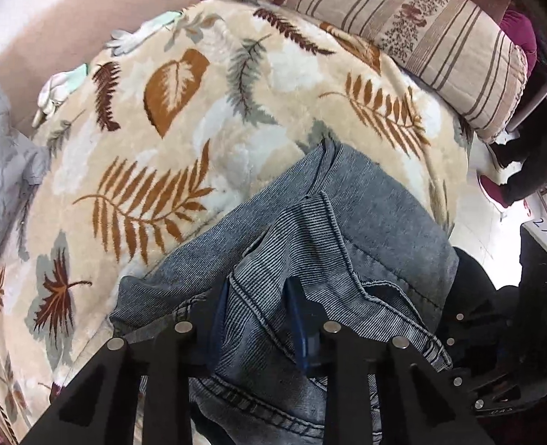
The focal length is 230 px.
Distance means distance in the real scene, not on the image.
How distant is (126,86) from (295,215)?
0.343 meters

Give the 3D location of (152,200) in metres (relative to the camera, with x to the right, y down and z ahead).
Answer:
(-0.123, -0.023, 0.213)

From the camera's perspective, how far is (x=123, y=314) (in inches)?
5.85

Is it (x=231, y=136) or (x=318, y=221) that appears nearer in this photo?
(x=318, y=221)

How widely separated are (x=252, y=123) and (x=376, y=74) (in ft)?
0.807

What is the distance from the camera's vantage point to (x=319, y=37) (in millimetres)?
310

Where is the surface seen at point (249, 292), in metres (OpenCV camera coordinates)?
(-0.011, 0.034, 0.108)

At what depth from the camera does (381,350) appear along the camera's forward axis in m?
0.067

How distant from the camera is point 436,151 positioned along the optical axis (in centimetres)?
25.4

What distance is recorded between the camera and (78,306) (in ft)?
0.555

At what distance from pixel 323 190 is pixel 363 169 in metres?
0.048

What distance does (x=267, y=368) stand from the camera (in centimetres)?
10.5

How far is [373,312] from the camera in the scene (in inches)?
5.27

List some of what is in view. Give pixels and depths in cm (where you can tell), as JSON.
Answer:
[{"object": "grey-blue denim pants", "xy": [344, 248]}, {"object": "leaf-patterned blanket", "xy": [179, 154], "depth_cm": 22.9}, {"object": "striped pillow", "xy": [400, 26]}]

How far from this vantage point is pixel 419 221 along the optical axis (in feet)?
0.635

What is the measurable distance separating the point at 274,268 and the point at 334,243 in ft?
0.144

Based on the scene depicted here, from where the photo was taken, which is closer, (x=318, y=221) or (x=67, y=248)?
(x=318, y=221)

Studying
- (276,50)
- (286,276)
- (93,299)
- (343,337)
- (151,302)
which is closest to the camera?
(343,337)
